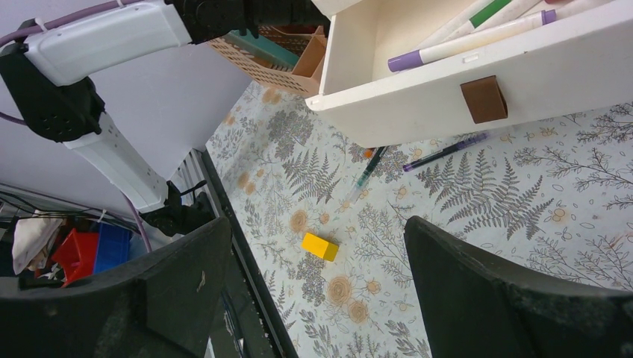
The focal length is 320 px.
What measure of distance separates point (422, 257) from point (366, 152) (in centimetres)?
39.6

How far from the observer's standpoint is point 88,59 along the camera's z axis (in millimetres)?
390

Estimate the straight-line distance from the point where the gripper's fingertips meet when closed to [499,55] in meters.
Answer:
0.137

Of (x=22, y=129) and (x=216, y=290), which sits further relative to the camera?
(x=22, y=129)

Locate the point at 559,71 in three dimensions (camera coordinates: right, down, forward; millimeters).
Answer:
(133, -62, 177)

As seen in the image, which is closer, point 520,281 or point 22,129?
point 520,281

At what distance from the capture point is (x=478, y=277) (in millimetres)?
80

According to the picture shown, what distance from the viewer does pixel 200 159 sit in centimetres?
88.9

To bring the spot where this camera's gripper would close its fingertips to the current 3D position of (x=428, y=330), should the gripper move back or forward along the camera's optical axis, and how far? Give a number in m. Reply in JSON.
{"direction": "back", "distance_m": 0.032}

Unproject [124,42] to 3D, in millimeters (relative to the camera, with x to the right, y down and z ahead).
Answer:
(-236, -169, 386)

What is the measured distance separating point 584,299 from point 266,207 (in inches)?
23.36

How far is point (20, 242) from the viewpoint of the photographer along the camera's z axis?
2.946ft

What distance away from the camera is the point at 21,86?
38.1 cm

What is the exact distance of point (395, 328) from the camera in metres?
0.382

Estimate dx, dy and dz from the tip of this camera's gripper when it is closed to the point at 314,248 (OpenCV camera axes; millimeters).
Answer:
(-6, 79, 326)

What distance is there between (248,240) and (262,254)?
5.5 cm

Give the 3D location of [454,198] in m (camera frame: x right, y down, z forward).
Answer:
(0.165, 0.020, 0.395)

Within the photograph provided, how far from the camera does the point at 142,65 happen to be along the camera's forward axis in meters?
0.765

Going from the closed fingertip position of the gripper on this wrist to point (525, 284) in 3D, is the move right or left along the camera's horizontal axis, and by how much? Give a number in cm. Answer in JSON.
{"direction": "right", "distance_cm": 4.5}

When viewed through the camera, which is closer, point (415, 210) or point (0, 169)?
point (415, 210)

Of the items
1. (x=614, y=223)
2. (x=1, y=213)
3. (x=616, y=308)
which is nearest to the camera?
(x=616, y=308)

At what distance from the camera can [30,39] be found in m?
0.375

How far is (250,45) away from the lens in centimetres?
55.0

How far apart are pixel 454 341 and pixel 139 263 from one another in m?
0.094

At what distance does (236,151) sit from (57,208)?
532mm

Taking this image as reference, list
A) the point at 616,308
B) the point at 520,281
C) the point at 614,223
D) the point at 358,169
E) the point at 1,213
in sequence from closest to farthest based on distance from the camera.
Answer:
the point at 616,308 → the point at 520,281 → the point at 614,223 → the point at 358,169 → the point at 1,213

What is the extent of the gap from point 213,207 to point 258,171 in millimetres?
151
